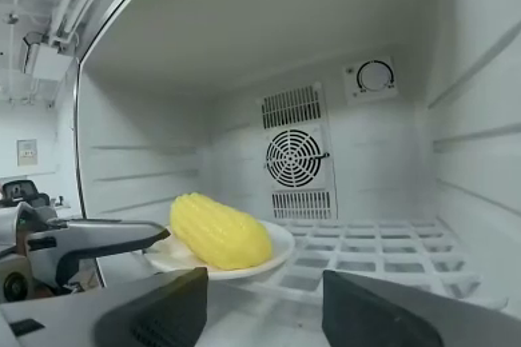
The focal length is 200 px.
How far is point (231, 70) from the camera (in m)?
0.273
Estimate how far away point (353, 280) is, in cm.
7.5
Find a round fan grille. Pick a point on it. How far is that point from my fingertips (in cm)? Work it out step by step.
Where the fingertips would meet: at (252, 265), depth ≈ 10.7 cm
Round fan grille: at (293, 156), depth ≈ 28.4 cm
Ahead = object depth − fingertip depth = 28.4 − 10.7 = 17.7 cm
Right of the fingertips ≈ 4.7 cm
Down from the fingertips ≈ -7.3 cm
Straight-line distance = √(ahead² + right² + down²) = √(17.7² + 4.7² + (-7.3)²) = 19.7 cm
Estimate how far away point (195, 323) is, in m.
0.077
